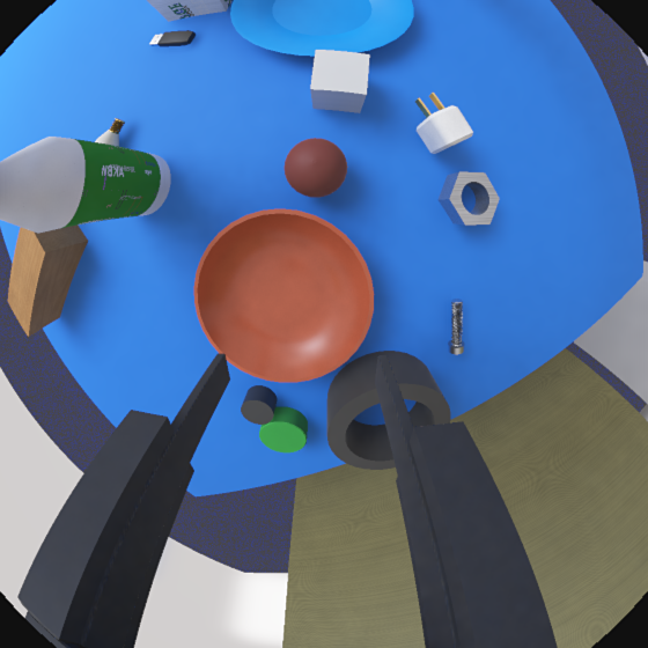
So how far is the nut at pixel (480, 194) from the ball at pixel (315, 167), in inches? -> 5.0
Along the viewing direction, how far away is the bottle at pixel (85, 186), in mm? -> 81
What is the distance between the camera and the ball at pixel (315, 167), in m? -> 0.128
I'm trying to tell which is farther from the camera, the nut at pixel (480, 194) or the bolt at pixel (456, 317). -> bolt
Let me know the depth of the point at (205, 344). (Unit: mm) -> 219
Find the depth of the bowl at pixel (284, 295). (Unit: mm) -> 196
